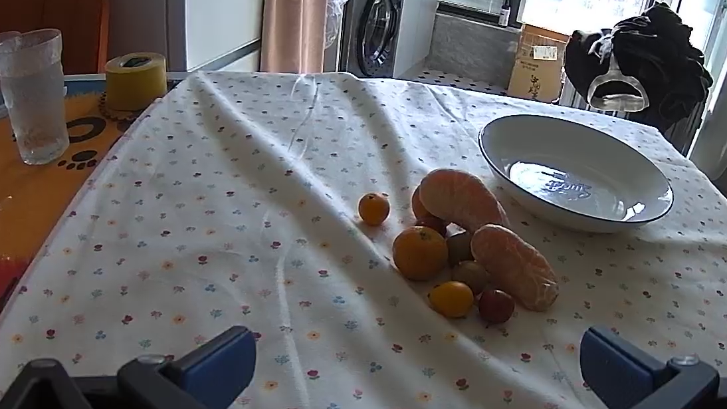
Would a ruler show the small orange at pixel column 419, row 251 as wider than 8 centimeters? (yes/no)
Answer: No.
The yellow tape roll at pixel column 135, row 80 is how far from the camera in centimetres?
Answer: Approx. 49.6 centimeters.
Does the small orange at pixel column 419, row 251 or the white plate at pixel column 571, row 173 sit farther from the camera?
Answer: The white plate.
